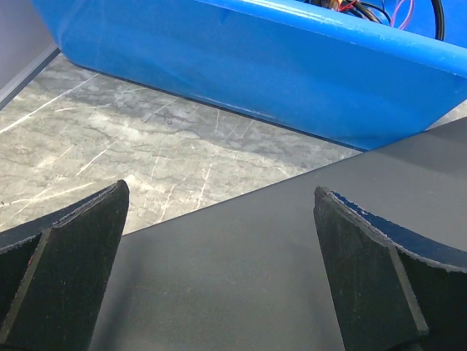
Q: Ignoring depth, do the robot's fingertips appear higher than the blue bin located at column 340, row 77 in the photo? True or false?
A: false
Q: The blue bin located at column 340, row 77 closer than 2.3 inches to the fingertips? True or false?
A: false
